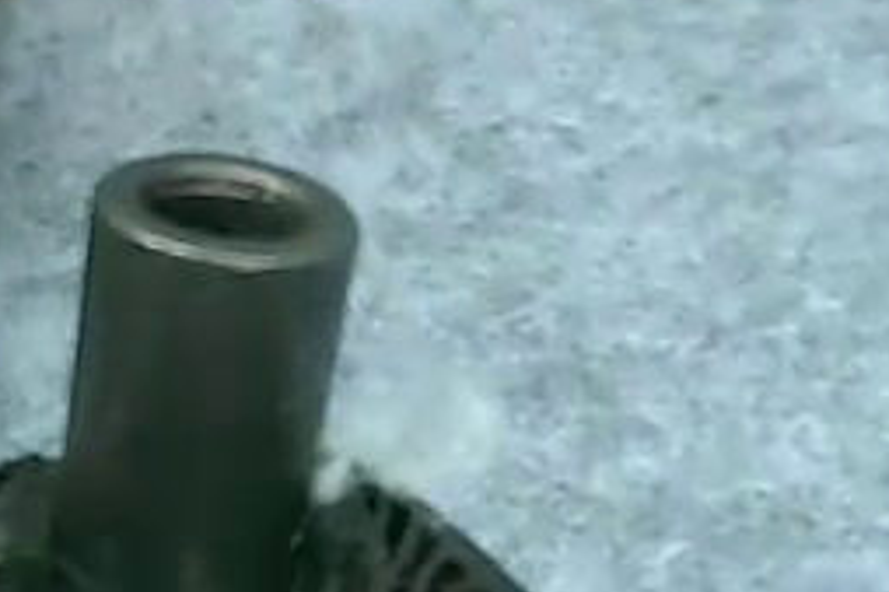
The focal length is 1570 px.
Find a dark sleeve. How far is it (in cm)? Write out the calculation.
Pixel: (204, 380)
Endpoints: (72, 404), (321, 445)
Apparent size = √((321 − 72)² + (445 − 404)²) = 252 px
Real size ≈ 1.8 cm
Depth = focal length × real size / apparent size = 1570 × 1.8 / 252 = 11.2 cm
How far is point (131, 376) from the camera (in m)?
0.106
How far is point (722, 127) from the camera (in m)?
0.176
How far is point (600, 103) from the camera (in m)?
0.179
